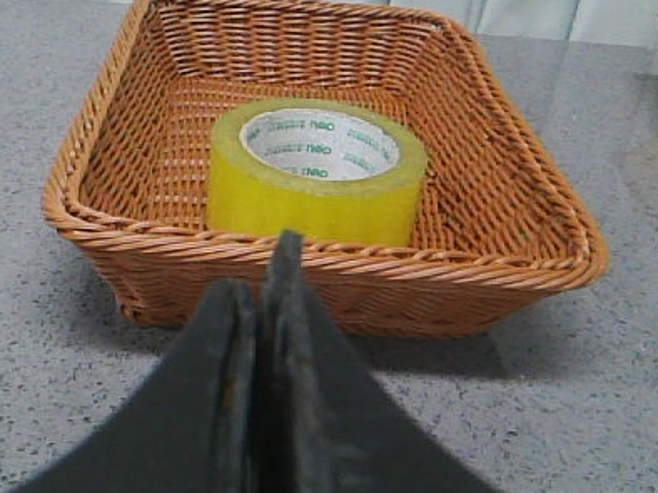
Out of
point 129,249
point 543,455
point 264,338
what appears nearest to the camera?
point 264,338

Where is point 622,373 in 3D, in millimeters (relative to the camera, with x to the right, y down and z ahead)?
(134, 57, 400)

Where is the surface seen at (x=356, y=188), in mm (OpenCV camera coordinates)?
(13, -27, 379)

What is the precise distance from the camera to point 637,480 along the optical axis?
345mm

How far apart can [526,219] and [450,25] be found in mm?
233

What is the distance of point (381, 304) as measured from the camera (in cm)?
36.4

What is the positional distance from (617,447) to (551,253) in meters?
0.083

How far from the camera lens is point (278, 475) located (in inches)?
3.46

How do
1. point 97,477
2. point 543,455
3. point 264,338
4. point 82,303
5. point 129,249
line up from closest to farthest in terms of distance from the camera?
1. point 97,477
2. point 264,338
3. point 129,249
4. point 543,455
5. point 82,303

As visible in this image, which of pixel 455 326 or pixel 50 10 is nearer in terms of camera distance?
pixel 455 326

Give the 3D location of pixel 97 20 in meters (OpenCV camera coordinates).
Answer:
(-0.209, -0.203, 0.712)

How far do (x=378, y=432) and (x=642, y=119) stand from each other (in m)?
0.652

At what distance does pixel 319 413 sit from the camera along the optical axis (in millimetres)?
82

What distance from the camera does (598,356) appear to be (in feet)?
1.339

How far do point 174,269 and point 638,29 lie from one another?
2.205 feet

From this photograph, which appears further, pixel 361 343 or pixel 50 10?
pixel 50 10

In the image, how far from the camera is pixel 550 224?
1.299 ft

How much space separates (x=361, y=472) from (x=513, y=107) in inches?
17.05

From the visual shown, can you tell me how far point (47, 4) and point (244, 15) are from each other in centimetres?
25.0

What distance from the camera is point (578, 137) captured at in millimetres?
627

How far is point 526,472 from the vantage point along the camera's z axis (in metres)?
0.340

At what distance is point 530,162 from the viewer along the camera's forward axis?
42.6 centimetres

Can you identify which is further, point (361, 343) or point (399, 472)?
point (361, 343)
